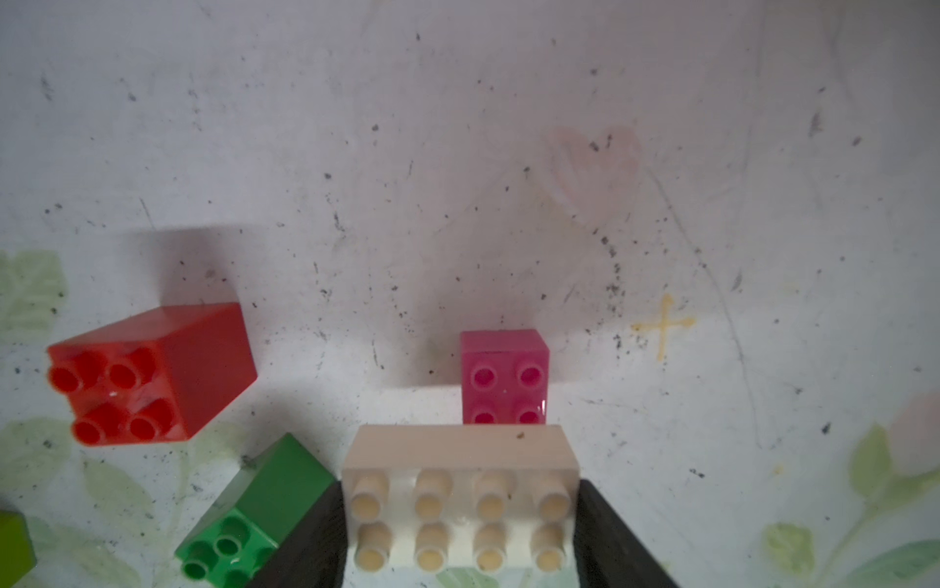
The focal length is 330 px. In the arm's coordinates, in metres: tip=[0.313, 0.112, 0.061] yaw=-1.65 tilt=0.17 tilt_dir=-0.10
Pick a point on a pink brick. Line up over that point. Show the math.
Pink brick: pixel (504, 373)
Spot straight below the gripper: (463, 495)
Error right in the picture ~ 0.014 m
Error up in the picture ~ 0.022 m
Picture right, in the arm's axes = (cos(yaw), sin(yaw)) = (cos(-1.65), sin(-1.65)) = (-0.079, -0.997)
Picture up, in the arm's axes = (-sin(yaw), cos(yaw)) = (0.997, -0.079)
Move = error right * picture right + error up * picture up = 0.014 * (-0.079, -0.997) + 0.022 * (0.997, -0.079) = (0.021, -0.016) m
Target = tip + move = (0.313, 0.112) + (0.021, -0.016) = (0.334, 0.096) m
Length of the move = sqrt(0.021**2 + (-0.016)**2) = 0.026 m
Already lined up (within 0.02 m)? 0.026 >= 0.02, so no
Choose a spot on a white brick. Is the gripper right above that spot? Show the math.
White brick: pixel (460, 501)
Spot straight below the gripper: (463, 495)
Error right in the picture ~ 0.000 m
Error up in the picture ~ 0.006 m
Picture right, in the arm's axes = (cos(yaw), sin(yaw)) = (cos(-1.65), sin(-1.65)) = (-0.079, -0.997)
Picture up, in the arm's axes = (-sin(yaw), cos(yaw)) = (0.997, -0.079)
Move = error right * picture right + error up * picture up = 0.000 * (-0.079, -0.997) + 0.006 * (0.997, -0.079) = (0.006, 0.000) m
Target = tip + move = (0.313, 0.112) + (0.006, 0.000) = (0.319, 0.112) m
Length of the move = sqrt(0.006**2 + 0.000**2) = 0.006 m
Lined up (within 0.02 m)? 0.006 < 0.02, so yes
